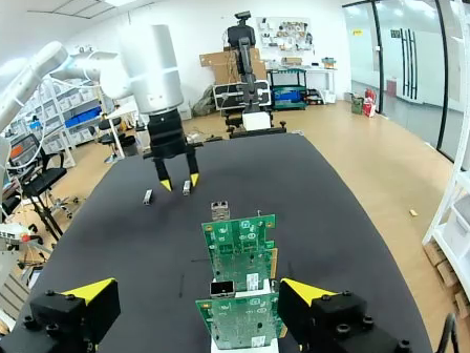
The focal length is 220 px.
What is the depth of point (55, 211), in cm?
216.7
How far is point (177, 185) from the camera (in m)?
0.55
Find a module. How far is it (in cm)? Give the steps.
Position in the image: (242, 254)
Edge pixels: (210, 258), (275, 251)
Size in pixels = √((275 − 210)² + (258 − 251)²) = 65 px
Actual size ≈ 6.5 cm
Distance = focal length × actual size / size in pixels = 220 × 6.5 / 65 = 22.0 cm
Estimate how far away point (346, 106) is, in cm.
328.2
